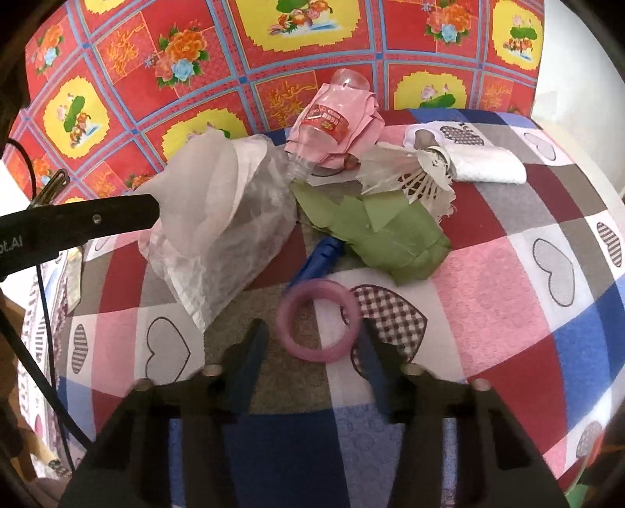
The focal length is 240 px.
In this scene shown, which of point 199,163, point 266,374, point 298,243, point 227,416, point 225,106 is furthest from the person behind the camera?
point 225,106

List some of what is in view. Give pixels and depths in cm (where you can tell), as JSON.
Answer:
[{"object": "pink ring", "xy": [316, 321]}, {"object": "check cloth", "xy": [508, 281], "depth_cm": 11.8}, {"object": "white paper wad", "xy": [484, 168], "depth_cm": 15.0}, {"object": "red-and-yellow floral backdrop", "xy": [274, 47]}]

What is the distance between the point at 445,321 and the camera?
0.387 feet

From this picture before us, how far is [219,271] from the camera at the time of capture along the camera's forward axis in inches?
6.06

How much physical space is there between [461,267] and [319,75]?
0.229 metres

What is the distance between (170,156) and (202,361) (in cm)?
25.7

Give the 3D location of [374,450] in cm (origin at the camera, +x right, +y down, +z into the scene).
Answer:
(3.1, 9.6, 9.1)

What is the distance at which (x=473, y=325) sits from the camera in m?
0.113

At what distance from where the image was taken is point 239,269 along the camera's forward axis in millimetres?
154

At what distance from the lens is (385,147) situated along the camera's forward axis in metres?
0.132

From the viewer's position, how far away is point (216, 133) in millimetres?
109

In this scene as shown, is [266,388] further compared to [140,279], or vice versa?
[140,279]

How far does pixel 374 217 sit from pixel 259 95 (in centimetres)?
19.7

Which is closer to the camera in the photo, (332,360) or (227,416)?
(227,416)

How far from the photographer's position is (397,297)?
5.15 inches

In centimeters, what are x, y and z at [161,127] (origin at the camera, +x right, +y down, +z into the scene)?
(-18.0, -16.0, 20.9)

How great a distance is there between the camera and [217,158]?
105 mm

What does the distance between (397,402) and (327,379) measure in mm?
58
